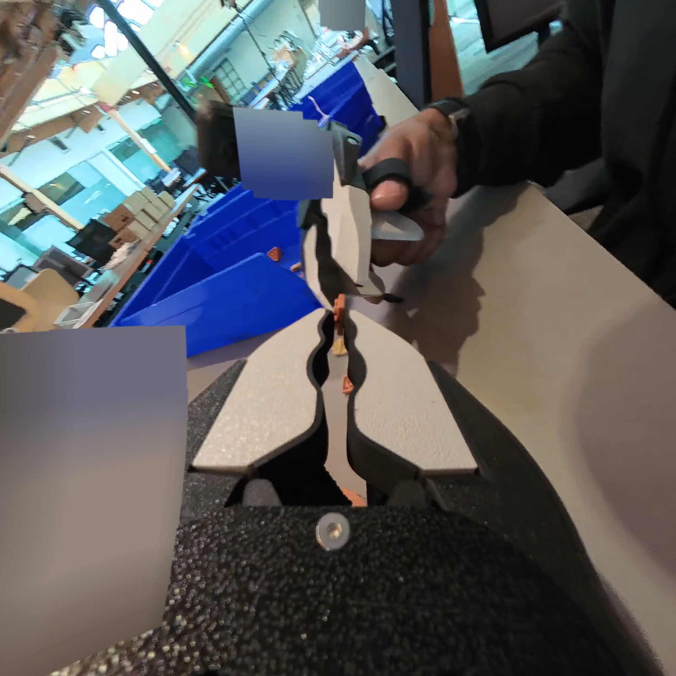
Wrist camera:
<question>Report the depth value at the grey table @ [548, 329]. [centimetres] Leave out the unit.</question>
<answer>18.3</answer>
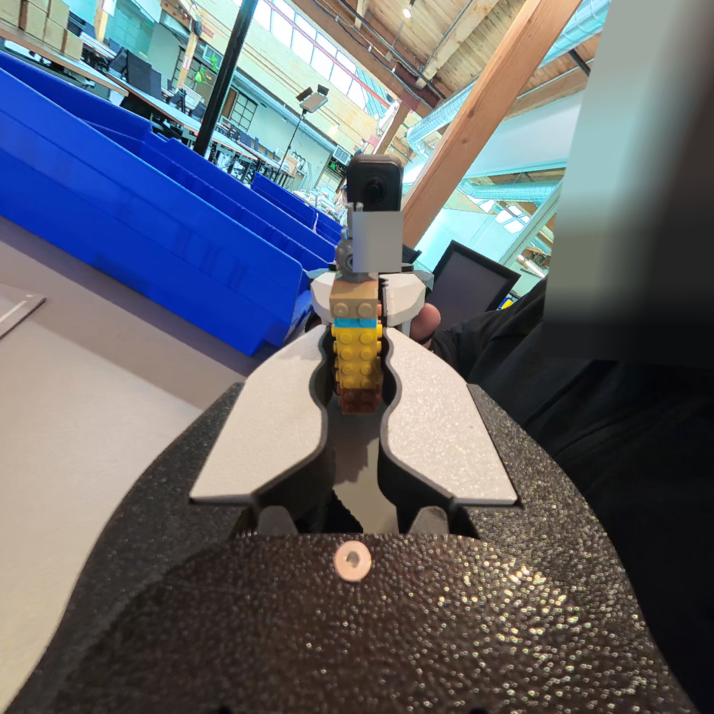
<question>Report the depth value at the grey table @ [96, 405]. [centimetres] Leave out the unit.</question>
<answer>16.2</answer>
